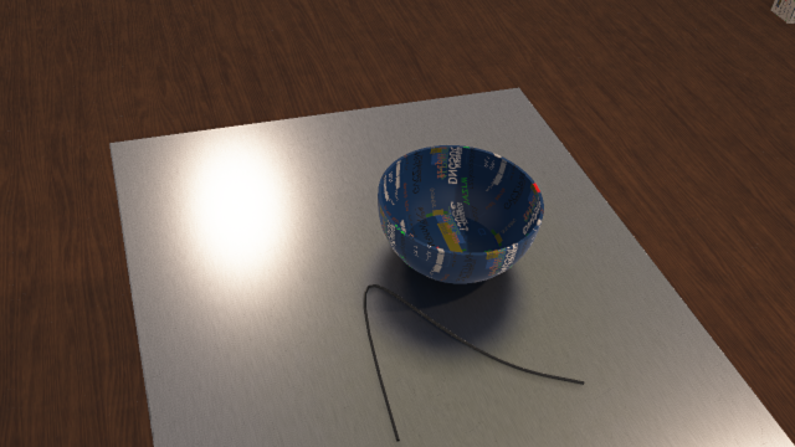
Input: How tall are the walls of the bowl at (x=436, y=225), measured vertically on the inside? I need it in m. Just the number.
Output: 0.09
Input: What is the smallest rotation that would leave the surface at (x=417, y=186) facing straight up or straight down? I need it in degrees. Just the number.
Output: 64
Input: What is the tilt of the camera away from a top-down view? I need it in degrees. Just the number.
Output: 47
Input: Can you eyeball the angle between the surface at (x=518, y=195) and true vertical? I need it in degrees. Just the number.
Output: 14
